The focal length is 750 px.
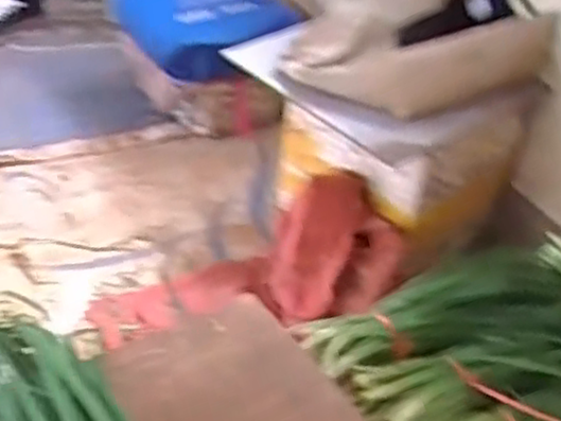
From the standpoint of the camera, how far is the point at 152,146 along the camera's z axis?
69.55 inches

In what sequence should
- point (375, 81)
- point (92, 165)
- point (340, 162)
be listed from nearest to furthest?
point (375, 81), point (340, 162), point (92, 165)

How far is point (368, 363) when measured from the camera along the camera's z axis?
2.946 ft

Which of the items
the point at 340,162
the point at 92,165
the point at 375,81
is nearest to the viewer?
the point at 375,81

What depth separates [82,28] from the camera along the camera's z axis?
7.681 feet

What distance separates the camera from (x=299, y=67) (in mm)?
1371

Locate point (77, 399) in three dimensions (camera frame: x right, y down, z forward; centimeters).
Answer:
(-19.7, 18.3, 70.1)

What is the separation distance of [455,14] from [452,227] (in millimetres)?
393

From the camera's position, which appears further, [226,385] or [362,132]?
[362,132]

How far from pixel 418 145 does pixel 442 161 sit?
0.059 metres

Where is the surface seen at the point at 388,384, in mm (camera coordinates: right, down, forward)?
(121, 196, 839)

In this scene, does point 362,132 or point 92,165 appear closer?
point 362,132

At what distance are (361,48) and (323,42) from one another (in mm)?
70

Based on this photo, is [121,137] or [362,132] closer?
[362,132]

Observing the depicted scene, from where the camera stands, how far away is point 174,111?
6.051ft

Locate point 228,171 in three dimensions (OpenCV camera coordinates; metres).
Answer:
(-0.118, -0.085, 1.690)

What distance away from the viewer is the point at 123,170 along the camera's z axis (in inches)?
67.43

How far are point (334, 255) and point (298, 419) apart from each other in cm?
59.0

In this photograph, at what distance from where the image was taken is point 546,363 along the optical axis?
0.932m

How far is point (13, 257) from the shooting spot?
1432 mm

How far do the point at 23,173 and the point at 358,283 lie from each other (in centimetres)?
84.0

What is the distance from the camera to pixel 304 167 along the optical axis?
5.109ft
